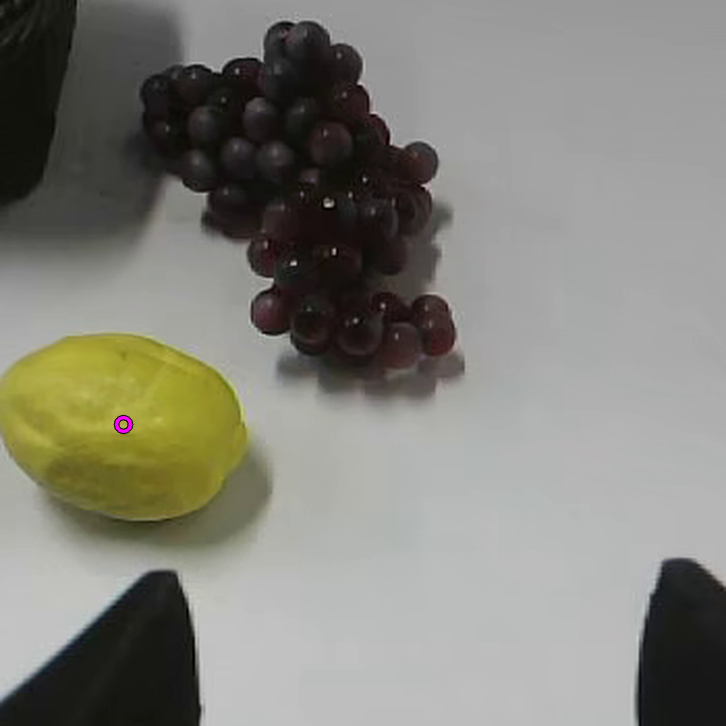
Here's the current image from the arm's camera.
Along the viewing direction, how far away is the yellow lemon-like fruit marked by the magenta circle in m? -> roughly 0.348 m
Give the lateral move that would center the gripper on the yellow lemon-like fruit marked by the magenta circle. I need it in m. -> left 0.099 m
